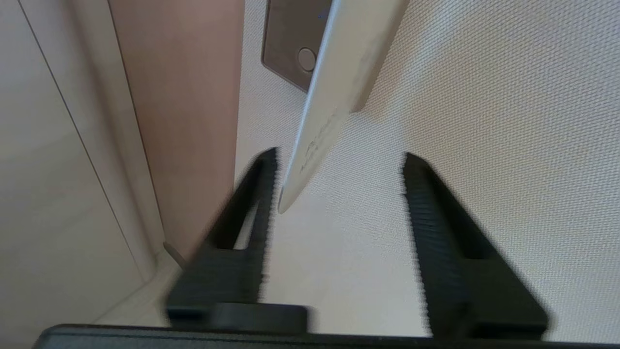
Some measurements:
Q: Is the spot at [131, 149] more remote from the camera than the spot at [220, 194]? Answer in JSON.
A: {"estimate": true}
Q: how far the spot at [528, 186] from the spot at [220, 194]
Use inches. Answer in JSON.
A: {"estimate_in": 15.8}
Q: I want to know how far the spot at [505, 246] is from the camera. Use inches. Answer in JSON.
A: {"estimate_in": 6.1}
